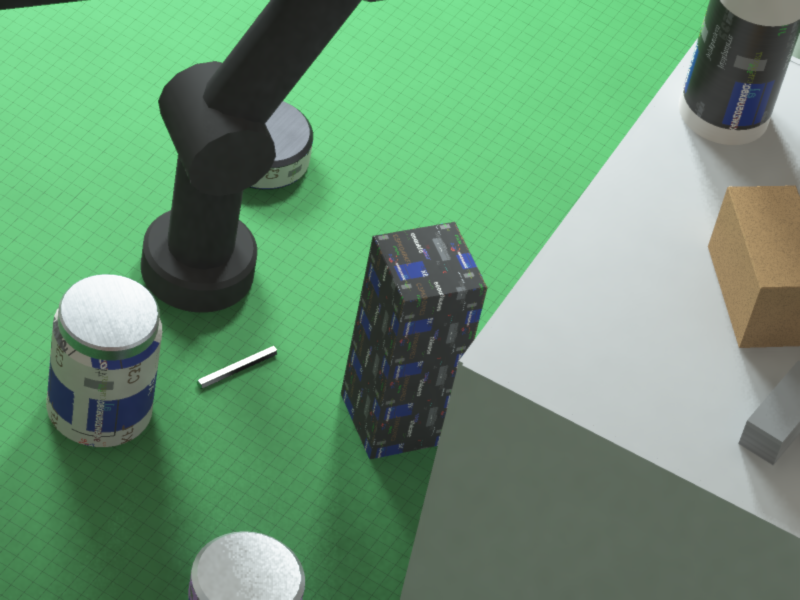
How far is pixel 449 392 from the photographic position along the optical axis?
2201mm

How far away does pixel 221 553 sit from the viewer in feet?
6.919

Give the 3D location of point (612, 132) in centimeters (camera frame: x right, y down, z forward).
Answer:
(18.9, -14.9, 252.0)

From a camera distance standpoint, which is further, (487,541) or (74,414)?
(74,414)

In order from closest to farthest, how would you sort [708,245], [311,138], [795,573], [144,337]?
[795,573]
[708,245]
[144,337]
[311,138]

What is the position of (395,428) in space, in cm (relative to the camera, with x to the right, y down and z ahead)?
(-0.4, 10.1, 221.3)

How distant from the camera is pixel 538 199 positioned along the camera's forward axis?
2451mm

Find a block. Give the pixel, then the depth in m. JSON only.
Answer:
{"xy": [775, 420], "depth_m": 1.802}

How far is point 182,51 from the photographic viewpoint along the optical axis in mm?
2509

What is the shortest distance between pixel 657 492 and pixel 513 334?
5.56 inches

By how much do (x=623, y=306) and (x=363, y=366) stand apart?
373 mm

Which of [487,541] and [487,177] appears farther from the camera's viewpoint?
[487,177]

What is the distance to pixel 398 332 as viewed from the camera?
6.950ft

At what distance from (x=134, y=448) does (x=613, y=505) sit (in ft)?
1.656

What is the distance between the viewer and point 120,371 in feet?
6.989

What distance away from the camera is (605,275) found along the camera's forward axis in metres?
1.898

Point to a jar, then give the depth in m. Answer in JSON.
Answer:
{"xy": [104, 361], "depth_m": 2.125}

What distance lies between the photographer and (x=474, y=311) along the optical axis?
2.132 meters

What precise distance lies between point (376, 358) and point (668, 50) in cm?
57.4
